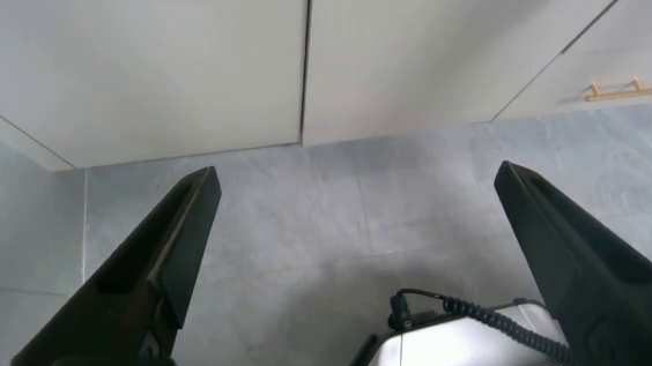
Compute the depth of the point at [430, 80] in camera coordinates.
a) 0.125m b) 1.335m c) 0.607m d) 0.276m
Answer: c
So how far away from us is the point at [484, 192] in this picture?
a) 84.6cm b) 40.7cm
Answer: a
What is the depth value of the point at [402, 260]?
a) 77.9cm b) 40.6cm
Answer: a
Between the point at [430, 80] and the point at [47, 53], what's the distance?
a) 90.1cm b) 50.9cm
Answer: b
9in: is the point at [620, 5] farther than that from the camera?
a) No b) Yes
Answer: b
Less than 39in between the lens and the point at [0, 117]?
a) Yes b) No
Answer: a
